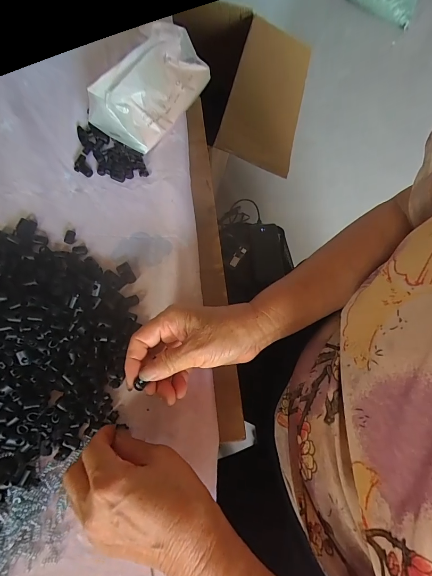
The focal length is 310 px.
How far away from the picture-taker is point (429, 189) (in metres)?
0.272

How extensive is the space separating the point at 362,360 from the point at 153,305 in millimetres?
214

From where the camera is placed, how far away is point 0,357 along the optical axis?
29.0 cm

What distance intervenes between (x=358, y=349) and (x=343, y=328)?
2.8 centimetres

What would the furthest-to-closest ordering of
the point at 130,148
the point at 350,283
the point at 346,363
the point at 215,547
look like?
1. the point at 130,148
2. the point at 350,283
3. the point at 346,363
4. the point at 215,547

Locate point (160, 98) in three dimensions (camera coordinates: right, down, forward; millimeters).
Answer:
(-73, -247, 401)

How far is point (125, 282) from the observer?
35.0 cm

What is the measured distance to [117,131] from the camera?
377 millimetres

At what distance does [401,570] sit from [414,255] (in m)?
0.199

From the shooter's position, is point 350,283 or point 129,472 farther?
point 350,283

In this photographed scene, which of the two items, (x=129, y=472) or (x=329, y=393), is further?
(x=329, y=393)

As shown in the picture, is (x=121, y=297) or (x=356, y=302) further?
(x=121, y=297)

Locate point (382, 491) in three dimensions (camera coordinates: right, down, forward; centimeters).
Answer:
(11.4, 13.9, 21.0)

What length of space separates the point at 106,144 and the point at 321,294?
0.334 metres

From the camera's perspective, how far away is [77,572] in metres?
0.269

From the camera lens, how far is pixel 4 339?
0.290 m

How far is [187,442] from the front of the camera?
1.010ft

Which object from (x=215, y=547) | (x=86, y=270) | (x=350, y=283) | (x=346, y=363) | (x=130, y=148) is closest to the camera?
(x=215, y=547)

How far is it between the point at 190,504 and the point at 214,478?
8.5 centimetres

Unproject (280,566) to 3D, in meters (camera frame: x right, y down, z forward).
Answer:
(0.095, 0.415, 0.457)

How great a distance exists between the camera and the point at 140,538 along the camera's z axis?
0.700ft

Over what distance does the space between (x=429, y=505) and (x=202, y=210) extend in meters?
0.345

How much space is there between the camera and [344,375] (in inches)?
9.81
